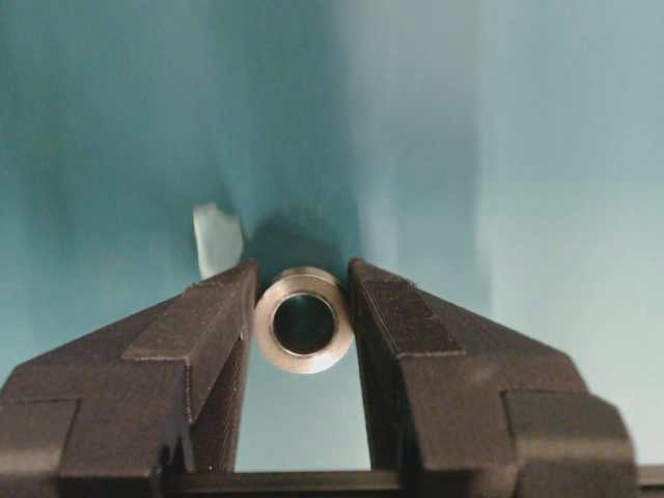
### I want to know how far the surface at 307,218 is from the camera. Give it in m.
0.167 m.

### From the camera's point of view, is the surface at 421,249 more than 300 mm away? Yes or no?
No.

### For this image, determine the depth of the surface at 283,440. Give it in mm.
175 mm.

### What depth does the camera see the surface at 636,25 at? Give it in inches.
6.4 in.

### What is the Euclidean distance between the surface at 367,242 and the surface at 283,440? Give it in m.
0.057 m.

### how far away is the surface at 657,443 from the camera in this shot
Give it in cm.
17.7 cm.

